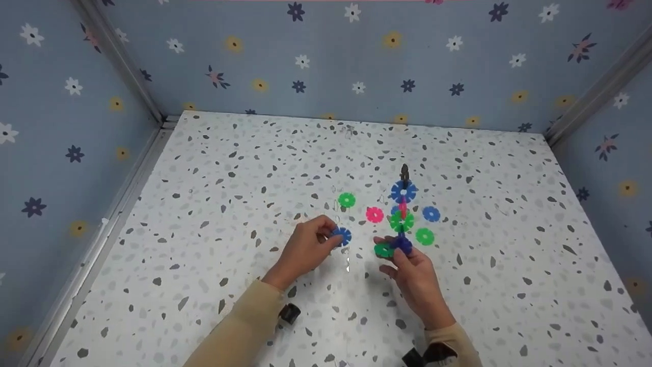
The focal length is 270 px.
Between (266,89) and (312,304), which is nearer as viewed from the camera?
(312,304)

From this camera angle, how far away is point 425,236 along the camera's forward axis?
24.24 inches

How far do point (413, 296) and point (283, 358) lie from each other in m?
0.25

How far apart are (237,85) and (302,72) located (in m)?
0.19

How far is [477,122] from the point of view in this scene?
803 mm

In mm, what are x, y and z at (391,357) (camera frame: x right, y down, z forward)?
(104, 306, 482)

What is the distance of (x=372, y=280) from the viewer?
556 mm

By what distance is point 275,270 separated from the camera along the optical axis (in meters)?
0.45

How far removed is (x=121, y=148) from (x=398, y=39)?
759 millimetres

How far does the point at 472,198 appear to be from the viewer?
68.0 cm

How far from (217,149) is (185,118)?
0.547 feet

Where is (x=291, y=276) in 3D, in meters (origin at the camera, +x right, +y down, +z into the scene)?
(-0.069, 0.145, 0.436)

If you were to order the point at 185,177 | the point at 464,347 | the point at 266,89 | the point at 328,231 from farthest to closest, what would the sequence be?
the point at 266,89, the point at 185,177, the point at 328,231, the point at 464,347

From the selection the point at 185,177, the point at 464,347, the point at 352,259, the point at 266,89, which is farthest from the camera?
the point at 266,89

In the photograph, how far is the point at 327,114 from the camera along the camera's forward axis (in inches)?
31.67

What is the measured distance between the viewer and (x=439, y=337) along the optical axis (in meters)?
0.42

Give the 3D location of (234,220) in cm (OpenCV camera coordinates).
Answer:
(-22.7, 7.7, 61.9)

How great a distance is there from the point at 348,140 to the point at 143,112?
1.953 feet

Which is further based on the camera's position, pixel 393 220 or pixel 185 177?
pixel 185 177

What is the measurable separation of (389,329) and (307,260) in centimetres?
21.8

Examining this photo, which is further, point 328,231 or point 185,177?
point 185,177

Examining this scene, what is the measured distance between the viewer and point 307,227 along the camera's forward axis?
46.7 cm

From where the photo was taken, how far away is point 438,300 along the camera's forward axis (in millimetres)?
431
